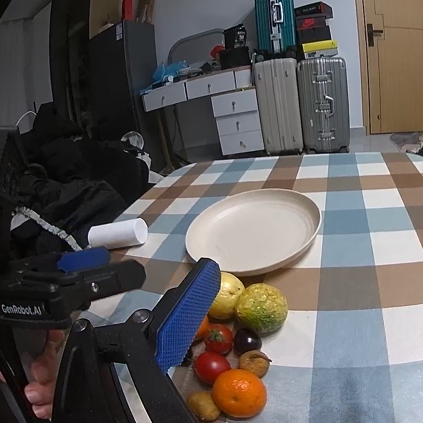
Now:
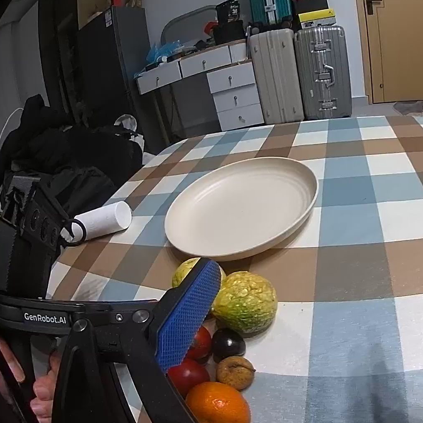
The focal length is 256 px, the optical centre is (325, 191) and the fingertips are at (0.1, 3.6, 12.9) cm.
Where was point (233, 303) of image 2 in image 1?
[255, 306]
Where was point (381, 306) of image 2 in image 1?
[371, 315]
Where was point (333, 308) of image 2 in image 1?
[333, 315]
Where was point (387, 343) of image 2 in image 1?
[376, 343]
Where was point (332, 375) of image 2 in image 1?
[333, 366]
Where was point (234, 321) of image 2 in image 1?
[255, 320]
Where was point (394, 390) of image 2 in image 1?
[383, 379]
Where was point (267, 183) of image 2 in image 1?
[275, 212]
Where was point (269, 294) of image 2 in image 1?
[282, 300]
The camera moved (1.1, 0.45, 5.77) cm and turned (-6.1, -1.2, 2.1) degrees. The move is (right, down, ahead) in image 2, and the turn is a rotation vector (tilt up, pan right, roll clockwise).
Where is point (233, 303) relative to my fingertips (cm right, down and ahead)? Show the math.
Same point in image 1: (255, 306)
Lens distortion: too large to triangulate
Depth by eye ≈ 16.5 cm
Right of the camera ≈ -6.7 cm
Down from the camera ≈ 8.2 cm
From the fingertips = (right, down, depth) - fingertips = (-6.7, 8.2, 16.5) - (0.1, 3.6, 12.9) = (-6.8, 4.6, 3.6) cm
Would the fingertips close on that exact spot? no
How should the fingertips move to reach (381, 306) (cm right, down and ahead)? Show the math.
Same point in image 1: (371, 315)
Lens distortion: too large to triangulate
Depth by eye ≈ 19.3 cm
Right of the camera ≈ 4.6 cm
Down from the camera ≈ 9.5 cm
From the fingertips = (right, down, depth) - fingertips = (4.6, 9.5, 19.3) - (0.1, 3.6, 12.9) = (4.5, 5.9, 6.4) cm
Would the fingertips close on that exact spot? no
